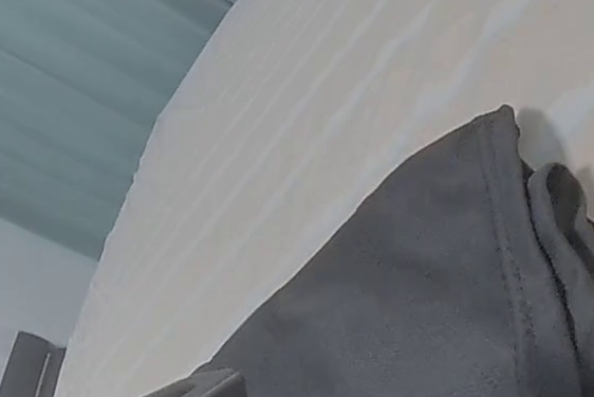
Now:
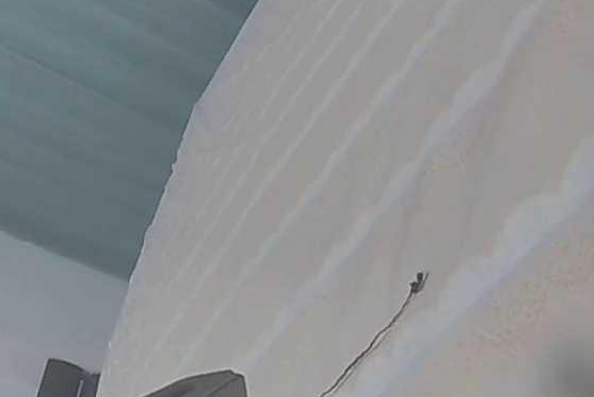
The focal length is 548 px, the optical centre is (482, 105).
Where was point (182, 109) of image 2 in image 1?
[151, 107]
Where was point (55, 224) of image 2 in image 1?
[29, 205]
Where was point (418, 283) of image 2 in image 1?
out of view
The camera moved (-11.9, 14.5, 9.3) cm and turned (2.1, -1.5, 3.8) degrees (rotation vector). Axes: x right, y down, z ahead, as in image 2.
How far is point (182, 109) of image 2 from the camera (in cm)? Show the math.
In image 1: (151, 107)
Lens distortion: too large to triangulate
Depth by eye ~ 181.3 cm
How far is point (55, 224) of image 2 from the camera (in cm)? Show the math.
In image 1: (29, 205)
Lens distortion: too large to triangulate
Depth by eye ~ 194.4 cm
